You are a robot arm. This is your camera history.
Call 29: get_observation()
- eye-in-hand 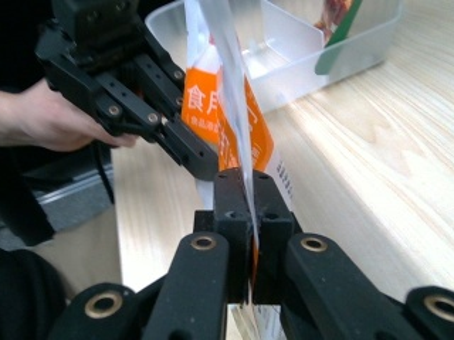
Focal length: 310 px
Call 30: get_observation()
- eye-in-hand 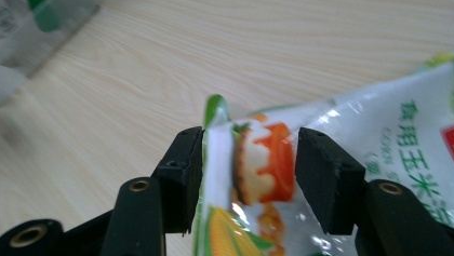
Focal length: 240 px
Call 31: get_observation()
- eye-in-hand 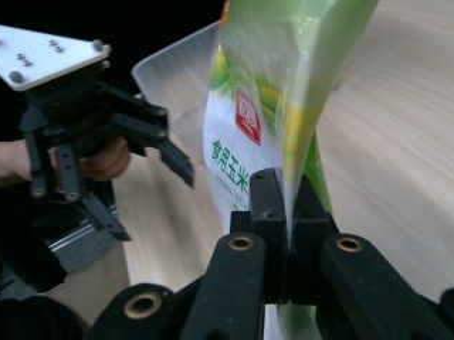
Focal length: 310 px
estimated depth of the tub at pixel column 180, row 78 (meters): 0.431
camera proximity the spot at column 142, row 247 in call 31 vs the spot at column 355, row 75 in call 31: spot at column 142, row 247 in call 31
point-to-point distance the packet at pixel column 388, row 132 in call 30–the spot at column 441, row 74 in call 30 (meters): 0.038
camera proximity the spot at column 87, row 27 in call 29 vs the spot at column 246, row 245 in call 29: spot at column 246, row 245 in call 29
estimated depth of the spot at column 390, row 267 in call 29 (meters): 0.205
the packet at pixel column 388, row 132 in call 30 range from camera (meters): 0.120
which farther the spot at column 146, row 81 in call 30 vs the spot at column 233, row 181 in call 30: spot at column 146, row 81 in call 30
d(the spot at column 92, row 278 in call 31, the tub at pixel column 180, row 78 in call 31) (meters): 0.292
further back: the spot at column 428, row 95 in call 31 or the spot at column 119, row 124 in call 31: spot at column 428, row 95 in call 31
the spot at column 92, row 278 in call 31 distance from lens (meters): 0.416
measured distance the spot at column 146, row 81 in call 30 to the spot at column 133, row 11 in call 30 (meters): 0.149
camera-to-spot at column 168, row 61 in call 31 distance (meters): 0.413
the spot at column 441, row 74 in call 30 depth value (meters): 0.118
